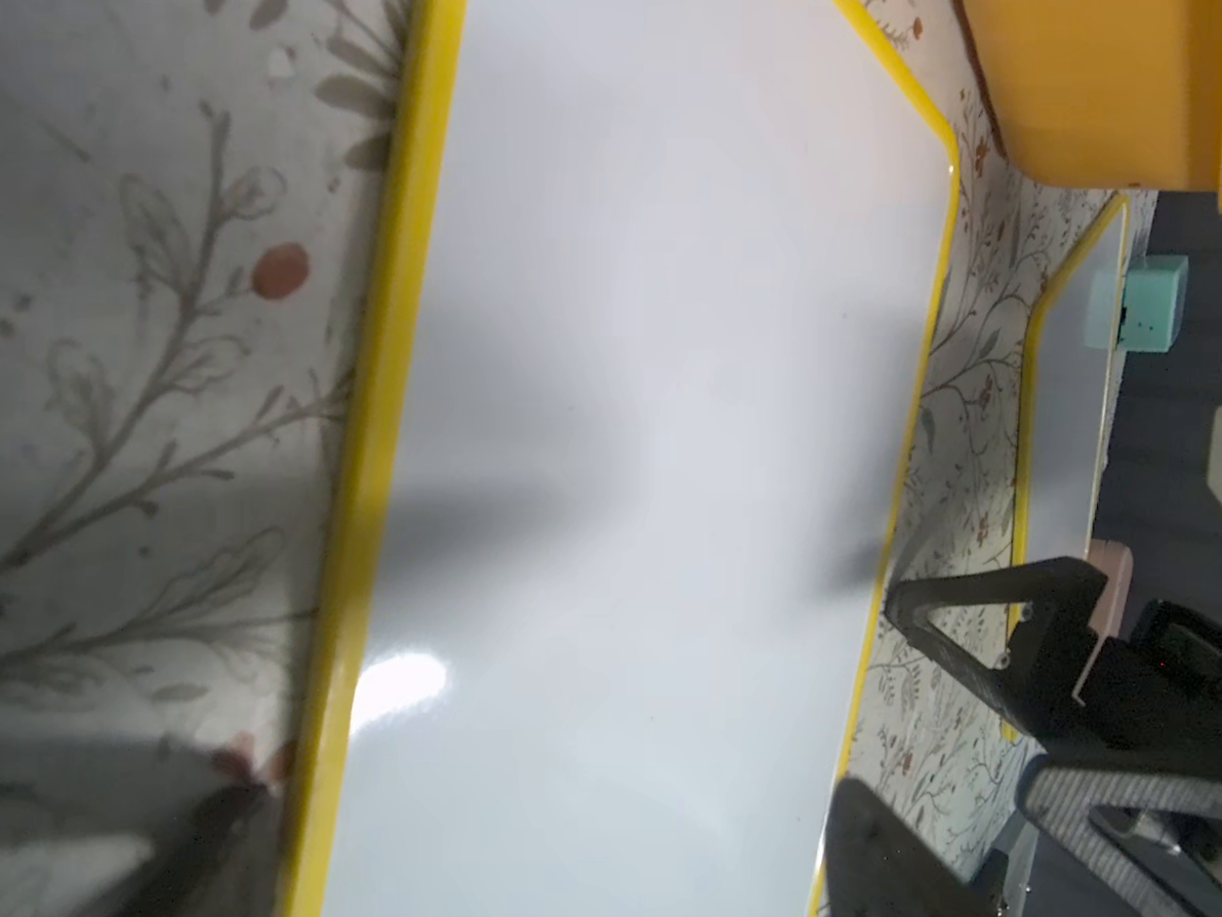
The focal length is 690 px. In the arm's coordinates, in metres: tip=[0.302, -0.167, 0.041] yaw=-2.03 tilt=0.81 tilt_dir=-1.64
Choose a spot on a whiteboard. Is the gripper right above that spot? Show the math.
Whiteboard: pixel (623, 483)
Where the gripper would land: (427, 725)
Offset right in the picture ≈ 0.048 m
Offset up in the picture ≈ 0.030 m
Picture right, in the arm's axes = (cos(yaw), sin(yaw)) = (cos(-2.03), sin(-2.03)) = (-0.443, -0.896)
Picture up, in the arm's axes = (-sin(yaw), cos(yaw)) = (0.896, -0.443)
Move = offset right · picture right + offset up · picture up = 0.048 · (-0.443, -0.896) + 0.030 · (0.896, -0.443) = (0.006, -0.056) m
Target = tip + move = (0.302, -0.167) + (0.006, -0.056) = (0.308, -0.223) m
Distance to move = √(0.006² + (-0.056)²) = 0.056 m
Lined up (within 0.02 m)? 0.056 ≥ 0.02, so no
